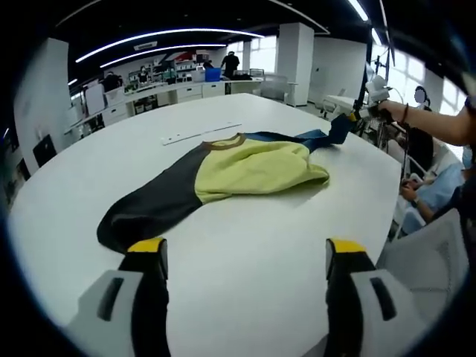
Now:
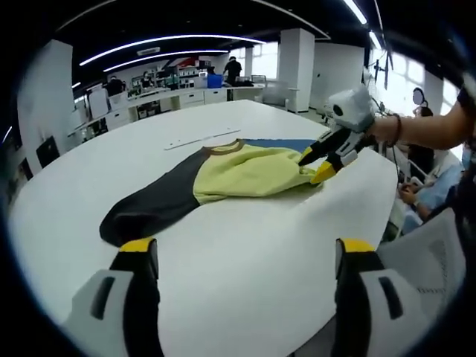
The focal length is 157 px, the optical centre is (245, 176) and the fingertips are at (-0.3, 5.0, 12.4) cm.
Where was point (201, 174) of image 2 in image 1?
[203, 171]
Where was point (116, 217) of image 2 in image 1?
[114, 220]
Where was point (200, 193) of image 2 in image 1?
[202, 192]
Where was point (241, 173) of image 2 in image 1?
[245, 169]
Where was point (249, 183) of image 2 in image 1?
[254, 179]
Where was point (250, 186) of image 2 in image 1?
[255, 182]
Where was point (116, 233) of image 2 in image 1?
[113, 237]
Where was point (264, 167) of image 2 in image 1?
[269, 163]
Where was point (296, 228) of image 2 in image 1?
[302, 227]
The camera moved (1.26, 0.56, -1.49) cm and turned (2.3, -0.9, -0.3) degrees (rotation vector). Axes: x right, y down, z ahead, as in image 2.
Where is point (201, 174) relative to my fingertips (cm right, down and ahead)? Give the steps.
In image 1: (203, 171)
Lens distortion: small
Corrected for the turn = (203, 171) rotated by (-2.3, 0.9, 0.3) degrees = (206, 177)
Disparity in x = 206 − 201 = 5 px, too small to triangulate
Depth by eye ≈ 35.0 cm
Right of the camera = (x − centre x) × depth / focal length = (201 − 245) × 35.0 / 157 = -9.8 cm
Down from the camera = (y − centre y) × depth / focal length = (174 − 176) × 35.0 / 157 = -0.4 cm
From the fingertips = (right, down, depth) − fingertips = (-9.8, -0.4, 35.0) − (-0.3, 5.0, 12.4) = (-9.5, -5.4, 22.6) cm
Is that point where the fingertips would close? no
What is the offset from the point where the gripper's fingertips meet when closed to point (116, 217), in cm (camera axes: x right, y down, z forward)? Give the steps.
In image 1: (114, 220)
Lens distortion: too large to triangulate
Depth by eye ≈ 18.4 cm
Right of the camera ≈ -20.9 cm
Down from the camera ≈ 6.7 cm
From the fingertips = (right, down, depth) − fingertips = (-20.9, 6.7, 18.4) − (-0.3, 5.0, 12.4) = (-20.6, 1.7, 6.0) cm
Is that point where the fingertips would close? no
